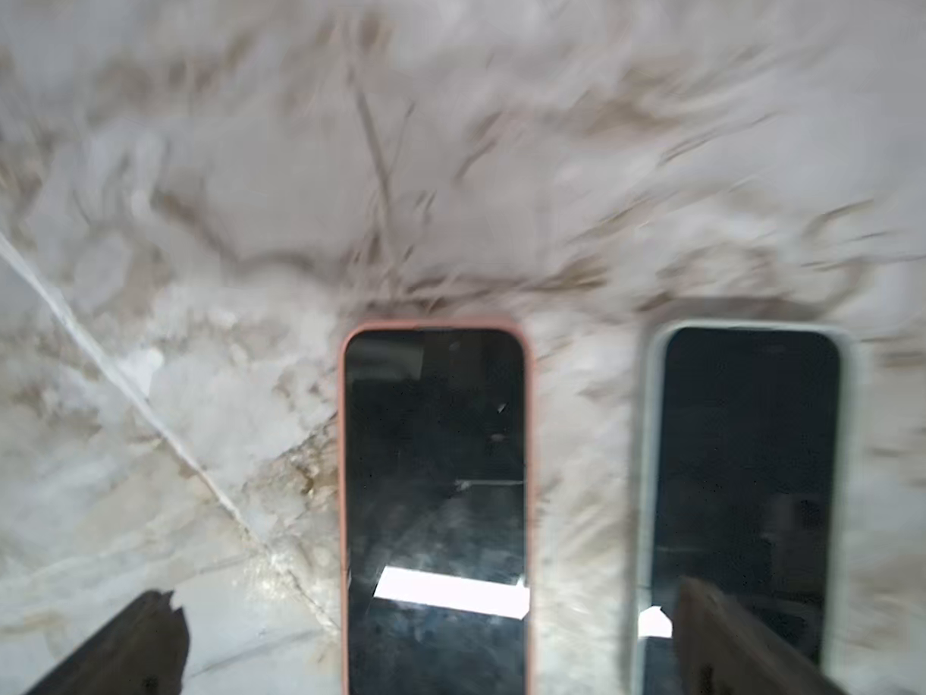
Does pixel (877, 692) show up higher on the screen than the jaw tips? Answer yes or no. no
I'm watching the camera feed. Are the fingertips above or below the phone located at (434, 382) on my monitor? below
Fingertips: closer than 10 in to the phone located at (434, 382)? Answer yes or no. yes
